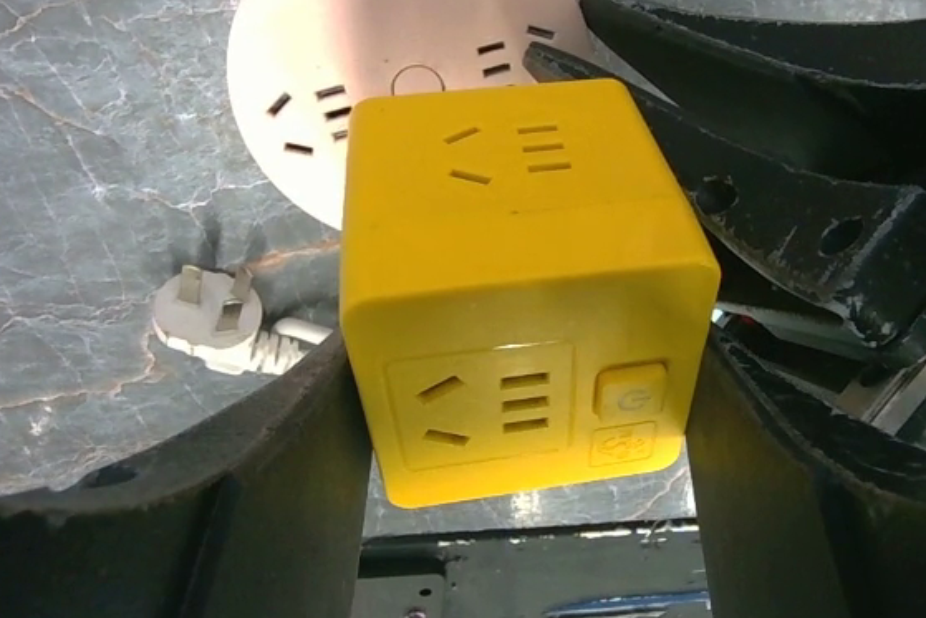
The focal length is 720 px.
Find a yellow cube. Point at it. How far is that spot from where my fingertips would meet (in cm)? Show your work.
Where the fingertips would meet: at (533, 330), depth ≈ 14.9 cm
Yellow cube: at (529, 267), depth ≈ 10.5 cm
Forward = object depth − fingertip depth = 10.5 − 14.9 = -4.4 cm
Right of the fingertips ≈ 0.0 cm
Down from the fingertips ≈ -1.5 cm
Straight-line distance = √(forward² + right² + down²) = √((-4.4)² + 0.0² + (-1.5)²) = 4.6 cm
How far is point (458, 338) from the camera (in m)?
0.109
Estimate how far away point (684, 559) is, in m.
0.390
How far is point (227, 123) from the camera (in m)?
0.223
